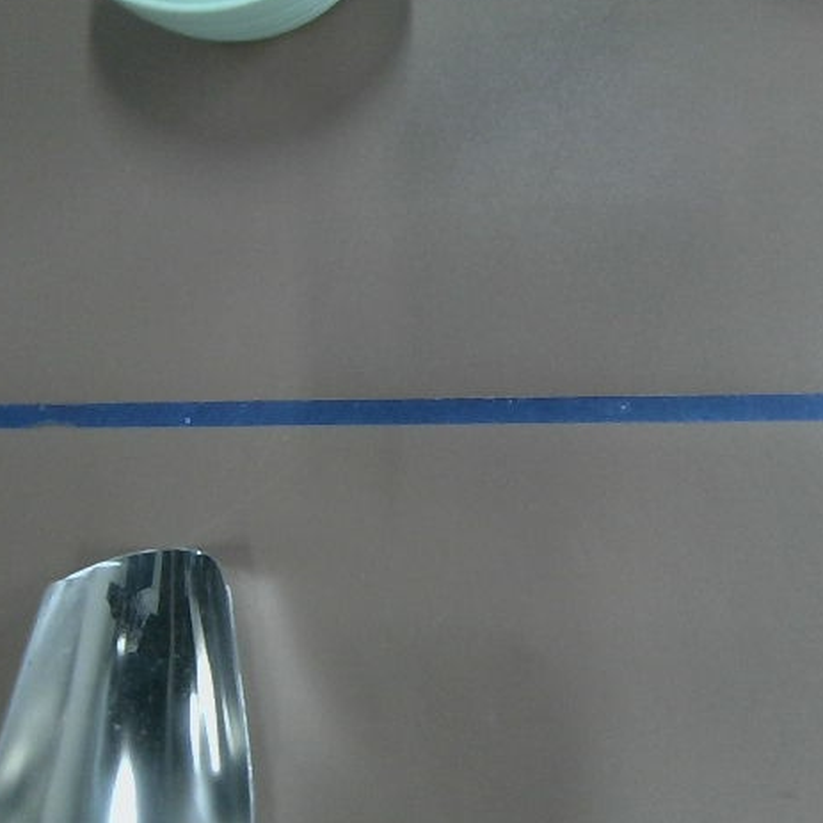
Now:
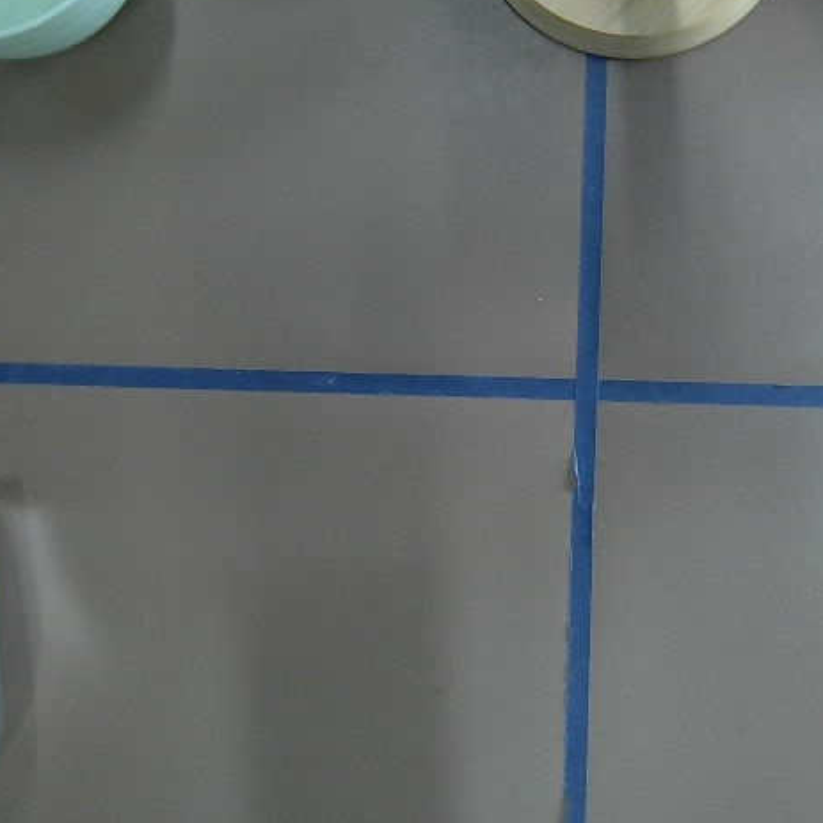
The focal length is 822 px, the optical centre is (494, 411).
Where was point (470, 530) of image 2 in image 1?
[813, 587]
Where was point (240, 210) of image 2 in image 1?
[501, 208]
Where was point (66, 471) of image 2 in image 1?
[305, 530]
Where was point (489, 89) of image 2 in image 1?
[793, 51]
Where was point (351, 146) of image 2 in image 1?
[629, 126]
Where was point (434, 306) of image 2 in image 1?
[746, 311]
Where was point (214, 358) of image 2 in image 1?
[478, 385]
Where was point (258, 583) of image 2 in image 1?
[549, 662]
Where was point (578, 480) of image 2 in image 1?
out of view
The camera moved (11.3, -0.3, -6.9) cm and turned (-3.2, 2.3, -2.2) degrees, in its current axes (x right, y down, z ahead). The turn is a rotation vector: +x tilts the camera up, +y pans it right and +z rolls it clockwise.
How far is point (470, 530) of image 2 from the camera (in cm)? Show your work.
Match in image 1: (813, 587)
Lens distortion: small
Corrected for the turn = (813, 587) rotated by (3.2, -2.3, 2.2) degrees = (767, 548)
Disparity in x = 767 − 470 = 297 px
Pixels from centre = 767 − 494 = 273 px
Depth = (focal length × move right − pixels from centre × move ahead) / disparity = (822 × 11.3 − 273 × (-6.9)) / 297 = (9288.6 − (-1883.7)) / 297 = 11172.3 / 297 = 37.6 cm
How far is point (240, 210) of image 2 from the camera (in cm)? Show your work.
Match in image 1: (501, 208)
Lens distortion: small
Corrected for the turn = (501, 208) rotated by (3.2, -2.3, 2.2) degrees = (477, 158)
Disparity in x = 477 − 240 = 237 px
Pixels from centre = 477 − 494 = -17 px
Depth = (focal length × move right − pixels from centre × move ahead) / disparity = (822 × 11.3 − (-17) × (-6.9)) / 237 = (9288.6 − 117.3) / 237 = 9171.3 / 237 = 38.7 cm
